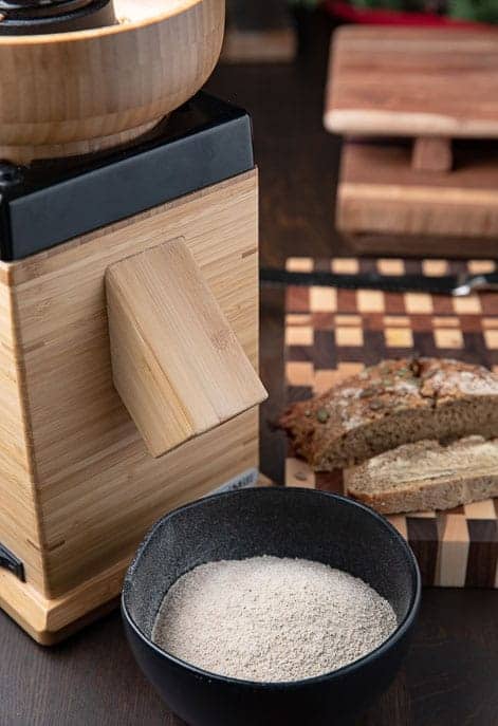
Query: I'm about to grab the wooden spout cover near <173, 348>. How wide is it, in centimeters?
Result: 6.1 centimeters
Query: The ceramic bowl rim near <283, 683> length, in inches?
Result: 5.5 inches
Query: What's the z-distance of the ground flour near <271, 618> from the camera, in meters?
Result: 0.896 meters
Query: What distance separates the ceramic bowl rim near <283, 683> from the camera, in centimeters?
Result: 82.2 centimeters
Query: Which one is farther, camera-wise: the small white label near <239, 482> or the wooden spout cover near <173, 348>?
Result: the small white label
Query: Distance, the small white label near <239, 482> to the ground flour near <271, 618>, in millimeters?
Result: 135 millimeters
